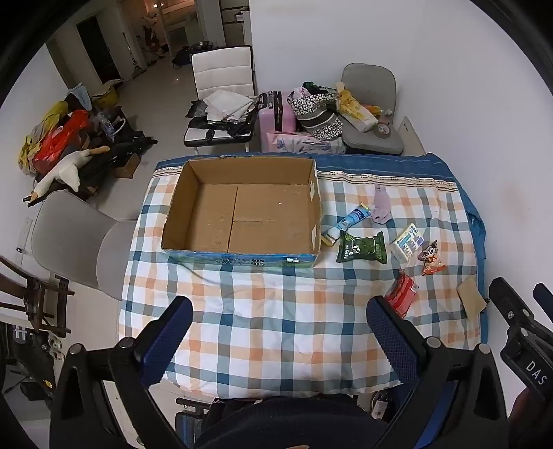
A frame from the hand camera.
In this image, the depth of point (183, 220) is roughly 50.6 centimetres.
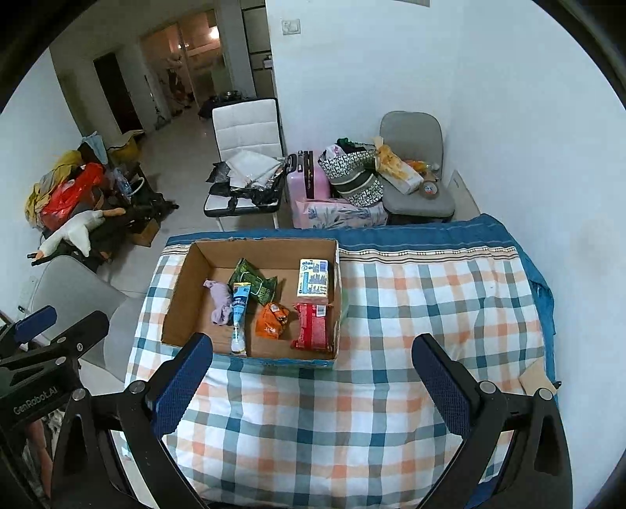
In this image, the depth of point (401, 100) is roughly 102.4 centimetres.
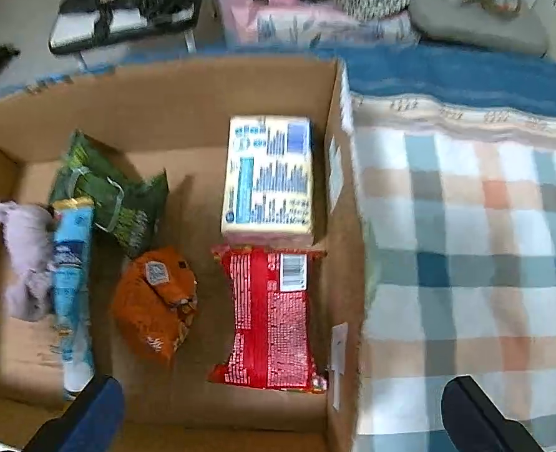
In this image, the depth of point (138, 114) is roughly 29.0 centimetres.
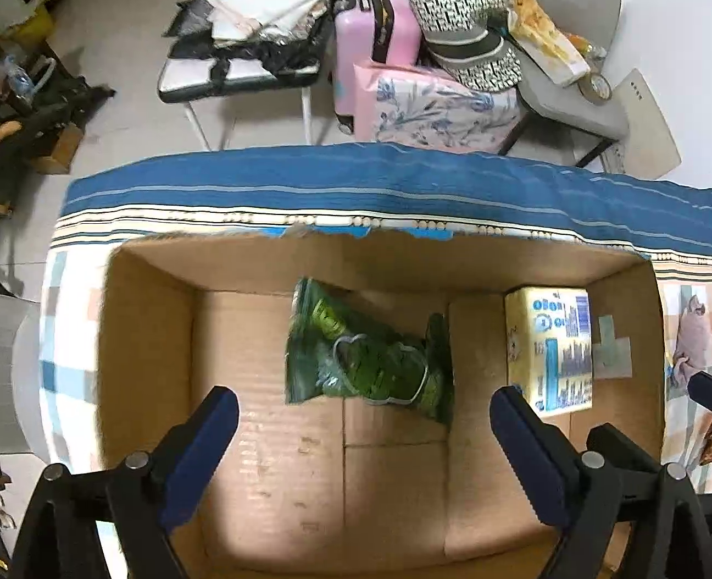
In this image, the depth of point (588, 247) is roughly 16.4 centimetres.
